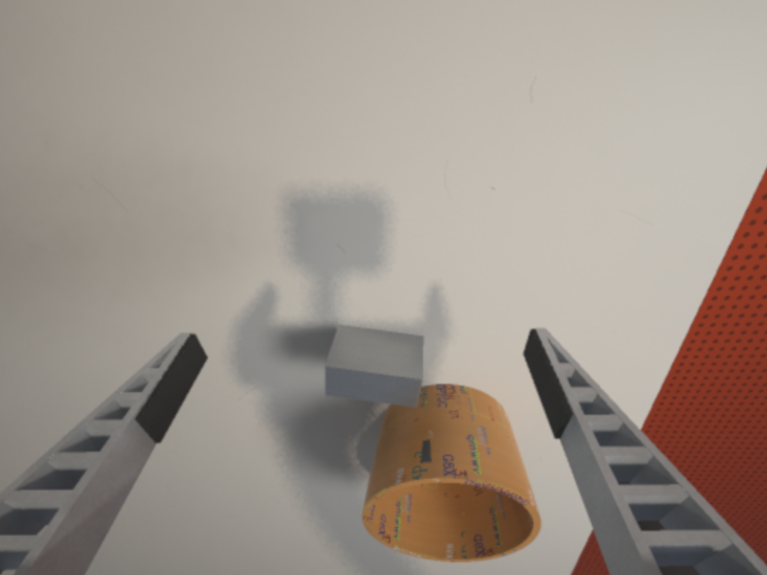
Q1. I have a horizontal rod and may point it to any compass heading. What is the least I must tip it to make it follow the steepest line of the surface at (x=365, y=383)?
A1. 0 degrees

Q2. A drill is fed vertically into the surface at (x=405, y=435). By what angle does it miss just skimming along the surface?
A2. 5 degrees

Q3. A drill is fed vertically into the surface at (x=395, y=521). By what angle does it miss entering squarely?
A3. 86 degrees

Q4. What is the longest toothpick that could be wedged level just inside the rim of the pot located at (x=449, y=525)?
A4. 9.9 centimetres

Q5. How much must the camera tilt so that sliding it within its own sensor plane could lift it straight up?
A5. 57 degrees

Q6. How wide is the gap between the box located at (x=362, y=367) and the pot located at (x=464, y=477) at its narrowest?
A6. 2.0 centimetres

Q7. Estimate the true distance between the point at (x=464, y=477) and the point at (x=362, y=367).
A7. 7.9 centimetres

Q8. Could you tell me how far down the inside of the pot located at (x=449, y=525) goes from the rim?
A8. 6.5 centimetres

